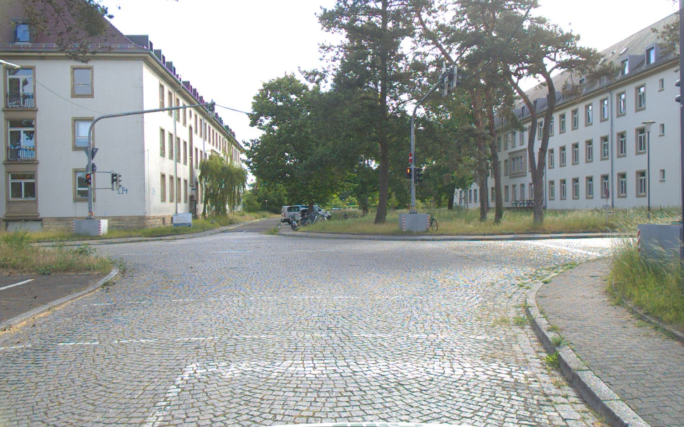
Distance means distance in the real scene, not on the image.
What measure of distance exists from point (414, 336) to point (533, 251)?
13.8 meters

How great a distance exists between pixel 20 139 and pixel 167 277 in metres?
36.0

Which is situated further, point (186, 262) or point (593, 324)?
point (186, 262)

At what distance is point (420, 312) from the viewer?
331 inches

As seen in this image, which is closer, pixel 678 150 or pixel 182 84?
pixel 678 150

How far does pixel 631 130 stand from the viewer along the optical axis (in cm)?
5064

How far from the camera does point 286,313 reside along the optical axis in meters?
8.28

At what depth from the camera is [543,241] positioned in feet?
77.9

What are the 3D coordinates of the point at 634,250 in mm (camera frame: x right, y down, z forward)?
(4840, 646, 9702)

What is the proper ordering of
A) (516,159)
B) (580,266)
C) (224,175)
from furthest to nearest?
(516,159), (224,175), (580,266)

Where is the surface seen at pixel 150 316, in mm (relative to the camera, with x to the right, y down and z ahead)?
(-2897, 1488, 8443)

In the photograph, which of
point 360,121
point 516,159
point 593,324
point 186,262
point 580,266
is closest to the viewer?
point 593,324

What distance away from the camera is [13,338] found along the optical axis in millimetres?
7375

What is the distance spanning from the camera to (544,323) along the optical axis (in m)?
7.25

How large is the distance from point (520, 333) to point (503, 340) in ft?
1.63

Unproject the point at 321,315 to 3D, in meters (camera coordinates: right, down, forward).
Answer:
(-0.37, 1.42, 8.08)

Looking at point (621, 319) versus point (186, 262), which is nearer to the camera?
point (621, 319)

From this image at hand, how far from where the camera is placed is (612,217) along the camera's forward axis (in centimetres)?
3074

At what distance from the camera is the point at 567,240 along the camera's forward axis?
964 inches

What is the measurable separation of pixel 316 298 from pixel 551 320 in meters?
3.92

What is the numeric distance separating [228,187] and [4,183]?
2306 centimetres

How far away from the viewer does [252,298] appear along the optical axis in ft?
31.9

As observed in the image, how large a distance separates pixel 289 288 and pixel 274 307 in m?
2.10
